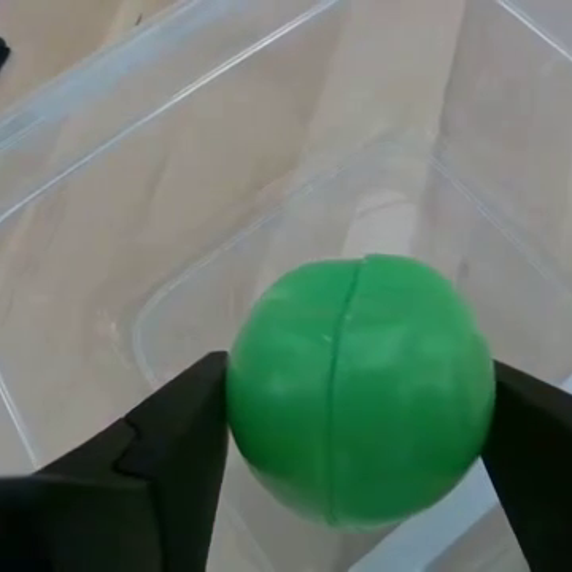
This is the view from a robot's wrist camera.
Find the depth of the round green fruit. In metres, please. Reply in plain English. The round green fruit has a depth from the camera of 0.077 meters.
